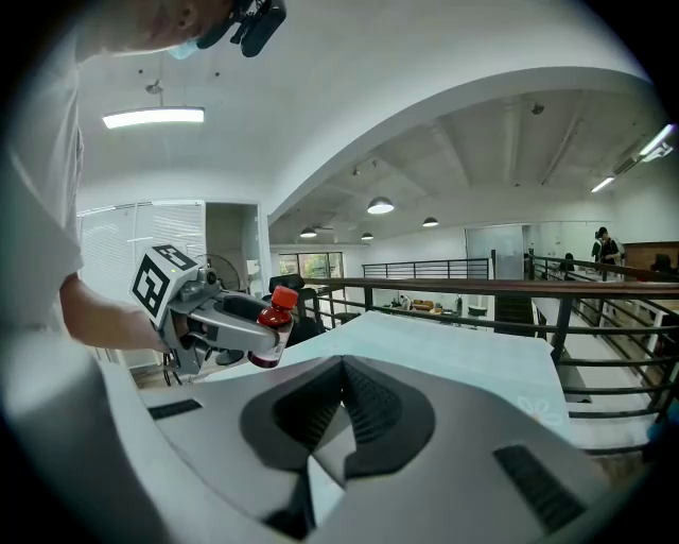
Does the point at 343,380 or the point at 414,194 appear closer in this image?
the point at 343,380

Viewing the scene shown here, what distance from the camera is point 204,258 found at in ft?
6.640

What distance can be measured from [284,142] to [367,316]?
113.38 inches

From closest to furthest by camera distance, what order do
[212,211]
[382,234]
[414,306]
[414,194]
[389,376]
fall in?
[389,376] → [212,211] → [414,194] → [414,306] → [382,234]

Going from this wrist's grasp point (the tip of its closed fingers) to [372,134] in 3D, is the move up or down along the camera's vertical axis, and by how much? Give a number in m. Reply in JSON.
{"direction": "up", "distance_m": 1.172}

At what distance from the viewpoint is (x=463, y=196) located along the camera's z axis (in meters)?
4.662

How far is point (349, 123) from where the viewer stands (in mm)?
1144

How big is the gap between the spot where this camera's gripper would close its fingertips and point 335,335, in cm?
77.1

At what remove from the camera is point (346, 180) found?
4089mm

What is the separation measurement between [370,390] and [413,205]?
6.980m

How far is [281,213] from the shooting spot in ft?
8.740

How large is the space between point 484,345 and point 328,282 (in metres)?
1.403

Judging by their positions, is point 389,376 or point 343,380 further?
point 343,380

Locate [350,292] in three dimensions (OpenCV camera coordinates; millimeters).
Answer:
(363, 760, 6311)

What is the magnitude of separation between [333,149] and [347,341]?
1.638 metres

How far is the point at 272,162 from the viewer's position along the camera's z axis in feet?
8.340

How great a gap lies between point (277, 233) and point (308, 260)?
1598 millimetres

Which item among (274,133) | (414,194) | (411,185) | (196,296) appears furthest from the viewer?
(414,194)

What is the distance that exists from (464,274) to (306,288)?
6421 mm

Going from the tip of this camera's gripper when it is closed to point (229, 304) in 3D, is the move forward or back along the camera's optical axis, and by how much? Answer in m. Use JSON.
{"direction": "forward", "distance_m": 0.094}

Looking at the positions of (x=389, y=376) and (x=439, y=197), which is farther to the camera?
(x=439, y=197)

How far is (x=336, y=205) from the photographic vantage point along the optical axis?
5.603m

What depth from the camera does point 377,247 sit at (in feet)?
24.039

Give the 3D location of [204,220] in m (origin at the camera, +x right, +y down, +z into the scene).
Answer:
(-2.151, -0.833, 1.998)

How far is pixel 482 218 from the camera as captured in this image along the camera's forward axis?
441.4 cm

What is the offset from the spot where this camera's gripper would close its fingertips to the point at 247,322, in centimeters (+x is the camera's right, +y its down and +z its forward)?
(-9.7, 0.1, 5.2)

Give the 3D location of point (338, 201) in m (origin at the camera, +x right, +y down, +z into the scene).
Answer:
(-0.088, -2.516, 5.310)
